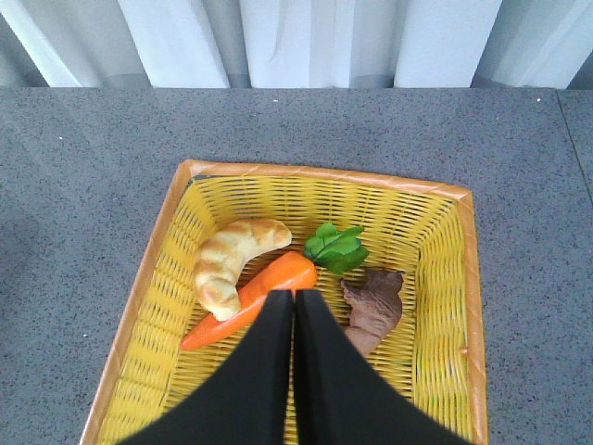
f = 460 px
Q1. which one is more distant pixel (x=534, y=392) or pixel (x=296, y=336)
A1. pixel (x=534, y=392)

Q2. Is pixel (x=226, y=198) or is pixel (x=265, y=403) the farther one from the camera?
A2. pixel (x=226, y=198)

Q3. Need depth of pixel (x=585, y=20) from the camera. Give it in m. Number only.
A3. 0.474

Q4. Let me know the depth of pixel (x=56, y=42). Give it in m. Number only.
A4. 0.530

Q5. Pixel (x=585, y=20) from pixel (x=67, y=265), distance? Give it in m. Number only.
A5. 0.593

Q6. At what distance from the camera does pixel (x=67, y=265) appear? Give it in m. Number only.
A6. 0.478

